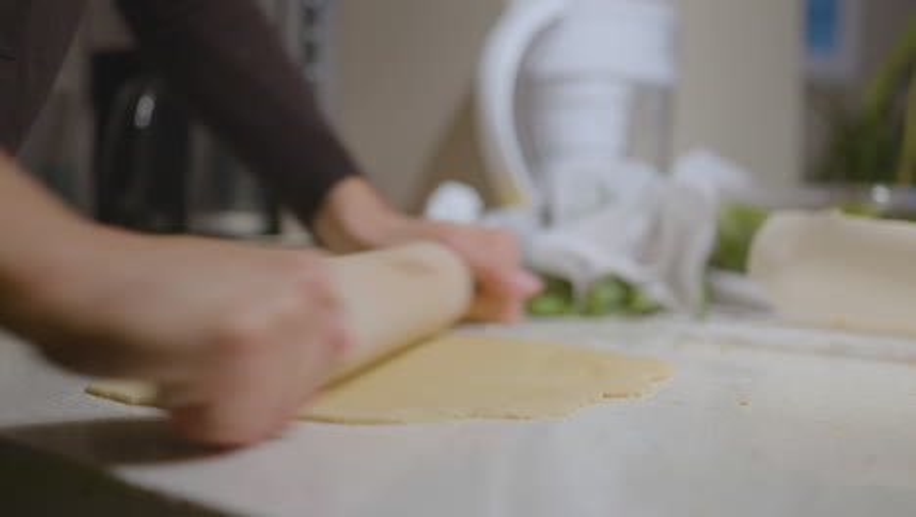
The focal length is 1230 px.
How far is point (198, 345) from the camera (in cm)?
53.0
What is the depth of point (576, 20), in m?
1.344
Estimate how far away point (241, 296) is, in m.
0.544
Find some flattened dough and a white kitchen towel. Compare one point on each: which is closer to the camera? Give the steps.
Flattened dough: at (466, 380), depth ≈ 72.1 cm
White kitchen towel: at (644, 232), depth ≈ 105.9 cm
Comparison: 72.1 < 105.9
Answer: flattened dough
